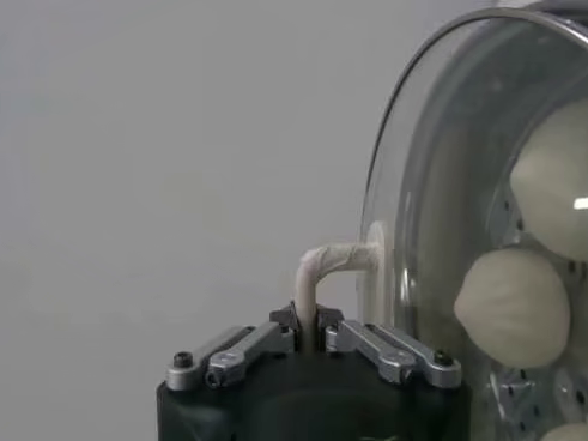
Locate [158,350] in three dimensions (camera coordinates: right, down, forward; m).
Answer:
(-0.171, 0.163, 0.488)

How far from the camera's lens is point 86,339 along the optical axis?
1.575 feet

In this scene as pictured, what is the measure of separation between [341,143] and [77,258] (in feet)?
1.20

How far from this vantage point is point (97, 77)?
0.50 metres

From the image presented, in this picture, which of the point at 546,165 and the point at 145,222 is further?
the point at 145,222

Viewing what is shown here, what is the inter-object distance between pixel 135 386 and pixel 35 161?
1.017 feet

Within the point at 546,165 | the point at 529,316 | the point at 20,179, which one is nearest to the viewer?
the point at 546,165

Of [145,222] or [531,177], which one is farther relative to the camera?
[145,222]

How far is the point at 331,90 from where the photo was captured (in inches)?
20.52

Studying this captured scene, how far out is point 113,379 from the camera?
1.580 feet

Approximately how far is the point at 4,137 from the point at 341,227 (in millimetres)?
443

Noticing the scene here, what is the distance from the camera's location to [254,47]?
517 mm

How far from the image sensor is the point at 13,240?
1.561 ft

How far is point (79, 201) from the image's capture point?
1.590 ft

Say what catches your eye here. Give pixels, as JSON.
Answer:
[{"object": "cover", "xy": [423, 156]}]

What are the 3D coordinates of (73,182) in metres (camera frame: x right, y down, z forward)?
(-0.278, -0.048, 0.485)

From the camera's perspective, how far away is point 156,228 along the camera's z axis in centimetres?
49.2

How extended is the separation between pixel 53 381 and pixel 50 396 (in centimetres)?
1.8
